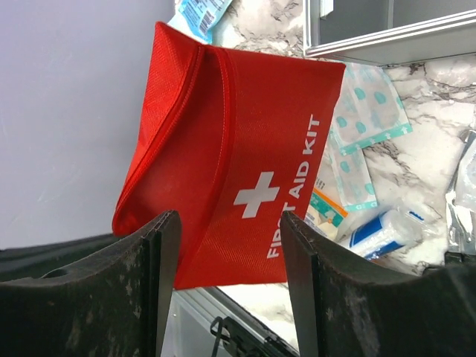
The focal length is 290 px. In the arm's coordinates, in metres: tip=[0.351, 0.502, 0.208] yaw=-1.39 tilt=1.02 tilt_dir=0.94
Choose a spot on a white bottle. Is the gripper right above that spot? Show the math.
White bottle: at (394, 230)
Spot straight below the gripper: (382, 172)
Offset right in the picture ≈ 0.024 m
Offset up in the picture ≈ -0.043 m
Picture right, in the arm's axes = (cos(yaw), sin(yaw)) = (cos(-1.39), sin(-1.39)) = (0.180, -0.984)
Picture up, in the arm's axes = (-sin(yaw), cos(yaw)) = (0.984, 0.180)
Move = offset right * picture right + offset up * picture up = 0.024 * (0.180, -0.984) + (-0.043) * (0.984, 0.180) = (-0.038, -0.031) m
New position = tip + move = (0.351, 0.502) + (-0.038, -0.031) = (0.313, 0.471) m
Length of the move = sqrt((-0.038)^2 + (-0.031)^2) = 0.049 m
Lined up (within 0.02 m)? 0.049 >= 0.02, so no
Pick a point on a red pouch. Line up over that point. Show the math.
Red pouch: at (235, 122)
Spot straight below the gripper: (382, 172)
Offset right in the picture ≈ -0.013 m
Offset up in the picture ≈ 0.048 m
Picture right, in the arm's axes = (cos(yaw), sin(yaw)) = (cos(-1.39), sin(-1.39)) = (0.180, -0.984)
Picture up, in the arm's axes = (-sin(yaw), cos(yaw)) = (0.984, 0.180)
Move = offset right * picture right + offset up * picture up = -0.013 * (0.180, -0.984) + 0.048 * (0.984, 0.180) = (0.045, 0.021) m
New position = tip + move = (0.351, 0.502) + (0.045, 0.021) = (0.396, 0.523) m
Length of the move = sqrt(0.045^2 + 0.021^2) = 0.050 m
Lined up already (within 0.02 m)? 0.050 >= 0.02, so no
